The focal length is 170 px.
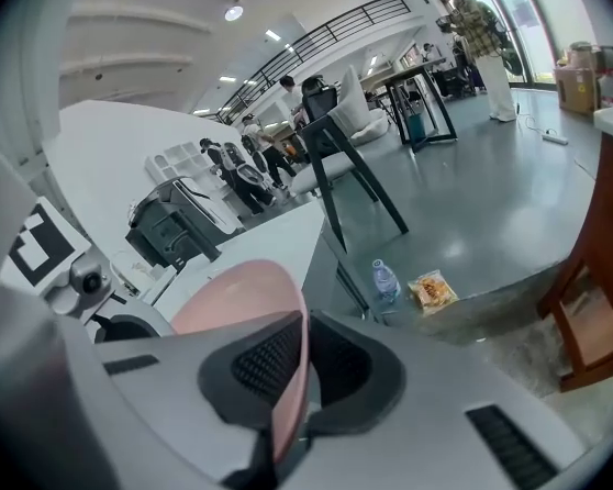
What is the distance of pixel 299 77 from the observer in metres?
3.40

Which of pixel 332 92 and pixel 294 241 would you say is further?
pixel 332 92

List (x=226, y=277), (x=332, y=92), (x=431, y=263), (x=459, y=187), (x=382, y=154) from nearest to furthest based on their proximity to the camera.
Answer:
(x=226, y=277)
(x=431, y=263)
(x=459, y=187)
(x=332, y=92)
(x=382, y=154)

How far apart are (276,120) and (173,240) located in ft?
19.29

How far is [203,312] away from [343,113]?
2.097 feet

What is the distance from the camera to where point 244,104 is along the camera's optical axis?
4.28 m

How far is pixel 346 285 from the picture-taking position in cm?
37.3

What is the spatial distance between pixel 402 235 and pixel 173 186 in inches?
70.75

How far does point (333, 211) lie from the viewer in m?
0.67

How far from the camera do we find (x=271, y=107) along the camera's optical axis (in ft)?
13.88

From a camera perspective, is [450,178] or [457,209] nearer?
[457,209]

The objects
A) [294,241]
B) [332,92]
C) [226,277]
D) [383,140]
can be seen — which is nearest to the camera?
[226,277]

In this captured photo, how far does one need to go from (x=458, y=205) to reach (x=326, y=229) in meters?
0.82

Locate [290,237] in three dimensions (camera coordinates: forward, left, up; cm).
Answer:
(29.9, 2.9, 1.3)

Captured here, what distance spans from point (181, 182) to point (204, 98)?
5777mm

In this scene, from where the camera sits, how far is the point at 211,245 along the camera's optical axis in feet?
1.49

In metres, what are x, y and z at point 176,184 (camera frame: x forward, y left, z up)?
(1.237, 1.204, 0.534)

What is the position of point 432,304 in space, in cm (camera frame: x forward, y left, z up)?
(43.2, -38.9, -19.5)

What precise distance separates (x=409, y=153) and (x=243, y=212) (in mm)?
2860

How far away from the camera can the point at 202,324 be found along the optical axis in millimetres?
172

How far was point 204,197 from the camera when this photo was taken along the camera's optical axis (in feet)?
5.00

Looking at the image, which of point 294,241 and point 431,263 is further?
point 431,263

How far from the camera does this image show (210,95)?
396.2 centimetres
